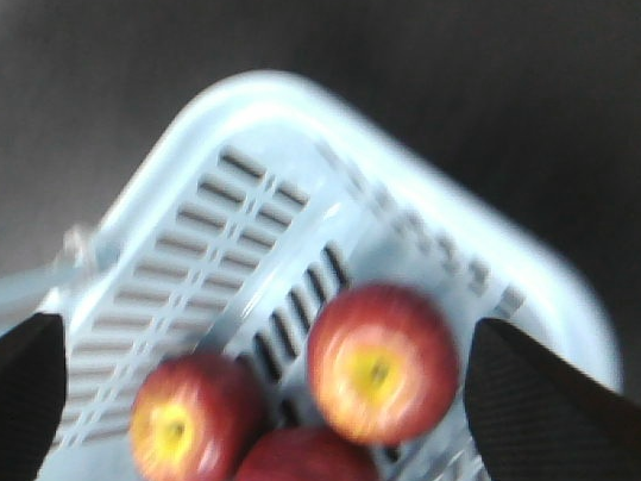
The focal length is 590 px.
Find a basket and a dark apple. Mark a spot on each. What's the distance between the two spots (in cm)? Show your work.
Basket: at (270, 201), depth ≈ 30.8 cm
Dark apple: at (382, 355), depth ≈ 29.1 cm
Difference in the image plane ≈ 9.4 cm
Depth difference = 30.8 - 29.1 = 1.7 cm
Straight-line distance = sqrt(difference in the image plane^2 + depth difference^2) = sqrt(9.4^2 + 1.7^2) = 9.6 cm
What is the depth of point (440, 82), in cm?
37.6
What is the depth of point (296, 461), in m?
0.301
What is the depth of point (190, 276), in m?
0.302
